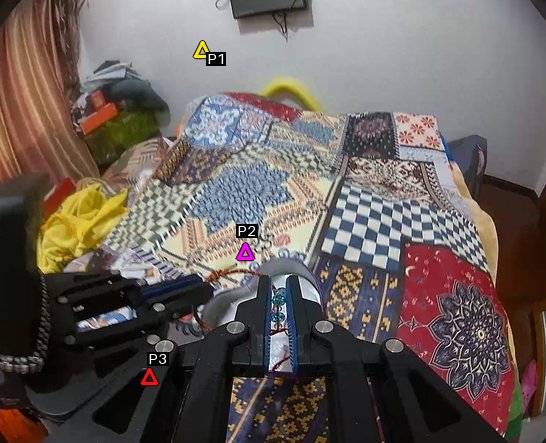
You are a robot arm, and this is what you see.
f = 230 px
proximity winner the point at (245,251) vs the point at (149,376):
The point at (149,376)
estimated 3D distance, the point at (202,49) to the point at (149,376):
153.4 cm
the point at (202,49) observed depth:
104.5 cm
